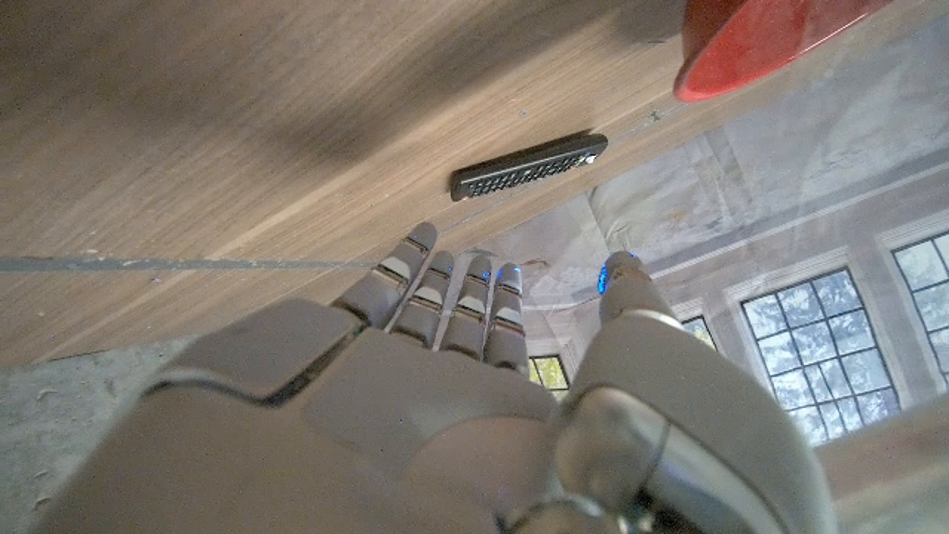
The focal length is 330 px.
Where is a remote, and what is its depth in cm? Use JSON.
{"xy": [539, 162], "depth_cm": 31.6}
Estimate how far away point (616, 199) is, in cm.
66.4
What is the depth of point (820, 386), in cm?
58.6
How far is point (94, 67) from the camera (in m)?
0.104
